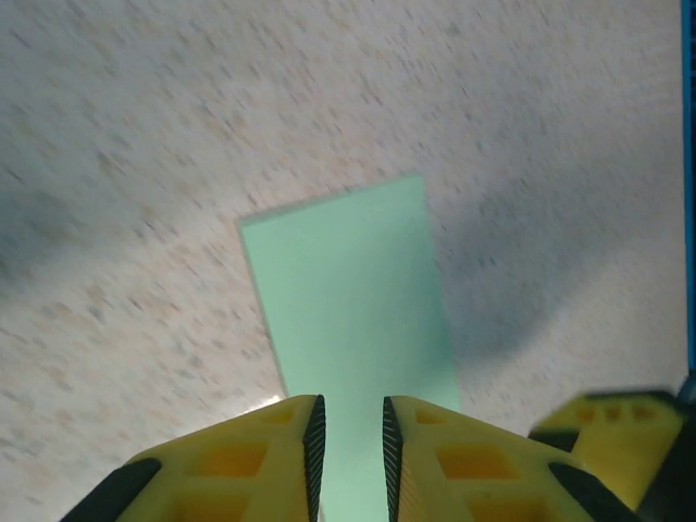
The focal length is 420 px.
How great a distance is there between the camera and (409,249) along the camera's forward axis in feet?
0.681

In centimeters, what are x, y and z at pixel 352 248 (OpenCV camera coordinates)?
(0.2, -0.5, 18.5)

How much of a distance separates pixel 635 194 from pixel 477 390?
27.7cm

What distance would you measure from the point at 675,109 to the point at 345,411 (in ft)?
1.636

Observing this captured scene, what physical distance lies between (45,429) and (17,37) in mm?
107

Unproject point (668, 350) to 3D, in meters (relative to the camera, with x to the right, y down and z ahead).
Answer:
(0.376, 0.106, 0.491)

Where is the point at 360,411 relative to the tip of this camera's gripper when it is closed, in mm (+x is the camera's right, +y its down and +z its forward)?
(5, 35, 102)

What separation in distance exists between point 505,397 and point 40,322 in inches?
9.96

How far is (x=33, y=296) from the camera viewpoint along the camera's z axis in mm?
116

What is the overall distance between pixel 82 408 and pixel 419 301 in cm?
14.8

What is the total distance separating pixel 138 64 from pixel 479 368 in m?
0.225

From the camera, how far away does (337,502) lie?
189 millimetres

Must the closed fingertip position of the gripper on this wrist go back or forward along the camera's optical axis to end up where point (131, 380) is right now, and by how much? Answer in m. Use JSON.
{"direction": "forward", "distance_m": 0.040}

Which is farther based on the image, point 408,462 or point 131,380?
point 131,380

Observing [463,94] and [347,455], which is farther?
[463,94]

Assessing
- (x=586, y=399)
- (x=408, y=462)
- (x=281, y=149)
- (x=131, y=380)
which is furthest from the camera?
(x=586, y=399)

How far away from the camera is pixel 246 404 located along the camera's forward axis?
0.520 feet

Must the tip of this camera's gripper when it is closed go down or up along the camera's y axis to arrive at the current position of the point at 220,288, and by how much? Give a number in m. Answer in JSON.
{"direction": "up", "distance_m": 0.024}

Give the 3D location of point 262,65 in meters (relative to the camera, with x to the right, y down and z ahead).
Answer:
(-0.031, -0.071, 0.154)

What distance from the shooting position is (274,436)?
0.070 metres

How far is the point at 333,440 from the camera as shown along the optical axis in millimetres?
186

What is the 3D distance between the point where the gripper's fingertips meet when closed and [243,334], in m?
0.075

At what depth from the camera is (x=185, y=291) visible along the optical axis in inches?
5.59

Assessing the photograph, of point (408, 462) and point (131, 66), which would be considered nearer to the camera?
point (408, 462)

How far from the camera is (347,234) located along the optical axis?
18.3cm

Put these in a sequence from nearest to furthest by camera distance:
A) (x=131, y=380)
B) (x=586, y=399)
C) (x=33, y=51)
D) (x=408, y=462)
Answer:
(x=408, y=462)
(x=33, y=51)
(x=131, y=380)
(x=586, y=399)

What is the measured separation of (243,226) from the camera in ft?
0.503
